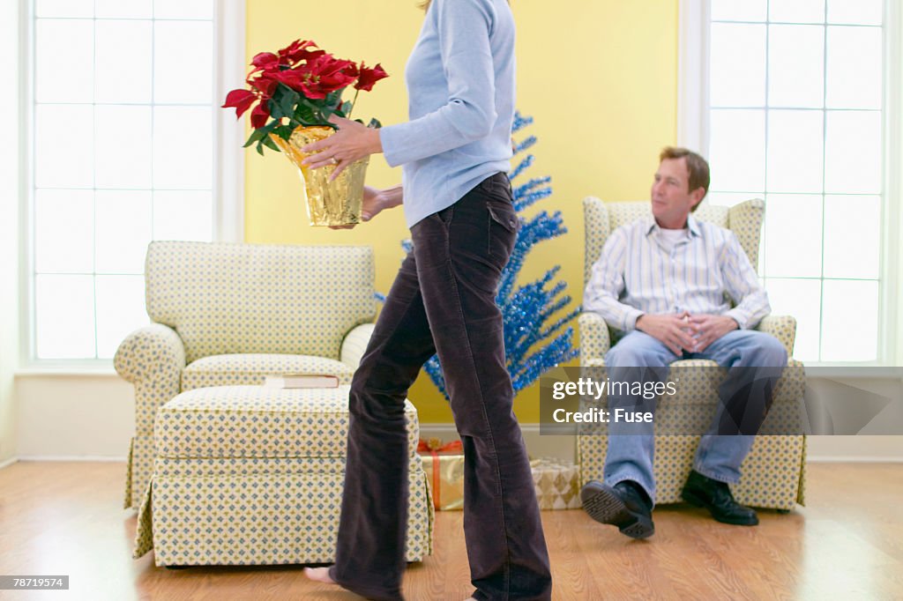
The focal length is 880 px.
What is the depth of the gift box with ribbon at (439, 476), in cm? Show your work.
Opposite edges: (436, 438), (439, 511)
True size: about 23.6 cm
Size in the image = sqrt((439 - 436)^2 + (511 - 438)^2) = 73 px
Depth = focal length * true size / size in the image = 880 * 23.6 / 73 = 284.5 cm
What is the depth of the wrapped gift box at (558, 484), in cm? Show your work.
Opposite edges: (552, 460), (552, 510)
True size: about 16.3 cm
Size in the image = 510 - 460 = 50 px
Depth = focal length * true size / size in the image = 880 * 16.3 / 50 = 286.9 cm
